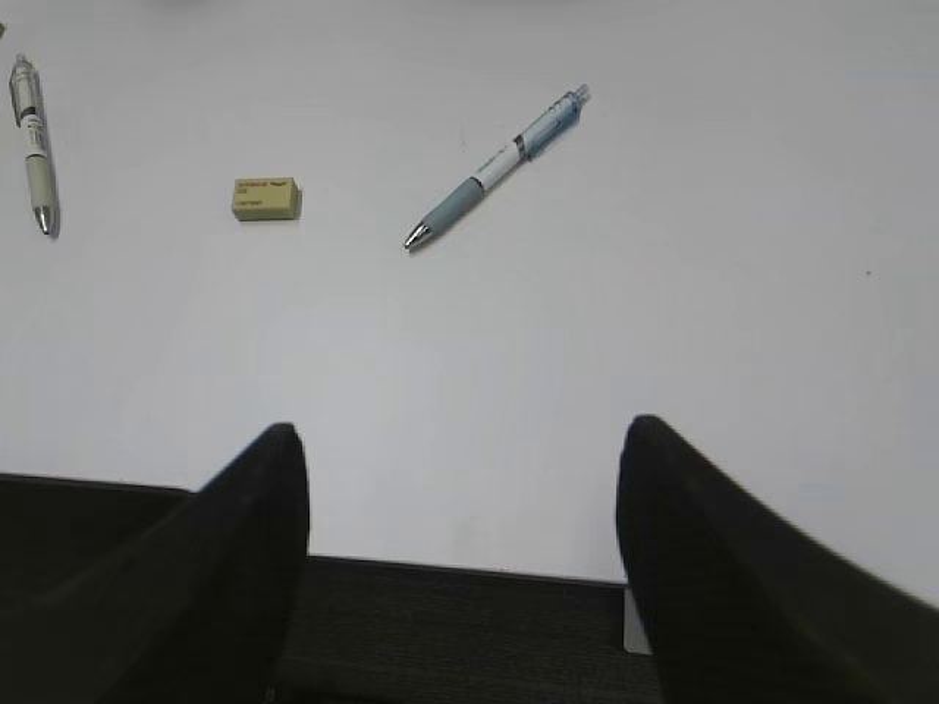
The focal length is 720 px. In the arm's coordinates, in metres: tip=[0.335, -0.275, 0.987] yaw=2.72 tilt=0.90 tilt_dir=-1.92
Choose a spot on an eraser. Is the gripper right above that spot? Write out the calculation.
Eraser: at (261, 198)
Where the gripper would land: (524, 669)
Error right in the image ≈ -0.121 m
Error up in the image ≈ 0.207 m
Image right, in the arm's axes = (cos(yaw), sin(yaw)) = (cos(2.72), sin(2.72)) = (-0.912, 0.409)
Image up, in the arm's axes = (-sin(yaw), cos(yaw)) = (-0.409, -0.912)
Move = error right × image right + error up × image up = -0.121 × (-0.912, 0.409) + 0.207 × (-0.409, -0.912) = (0.026, -0.238) m
Target = tip + move = (0.335, -0.275) + (0.026, -0.238) = (0.361, -0.513) m
Length of the move = √(0.026² + (-0.238)²) = 0.239 m
Lined up (within 0.02 m)? 0.239 ≥ 0.02, so no
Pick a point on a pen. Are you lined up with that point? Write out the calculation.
Pen: at (562, 116)
Where the gripper would land: (524, 669)
Error right in the image ≈ 0.043 m
Error up in the image ≈ 0.255 m
Image right, in the arm's axes = (cos(yaw), sin(yaw)) = (cos(2.72), sin(2.72)) = (-0.912, 0.409)
Image up, in the arm's axes = (-sin(yaw), cos(yaw)) = (-0.409, -0.912)
Move = error right × image right + error up × image up = 0.043 × (-0.912, 0.409) + 0.255 × (-0.409, -0.912) = (-0.144, -0.215) m
Target = tip + move = (0.335, -0.275) + (-0.144, -0.215) = (0.191, -0.490) m
Length of the move = √((-0.144)² + (-0.215)²) = 0.259 m
Lined up (within 0.02 m)? 0.259 ≥ 0.02, so no
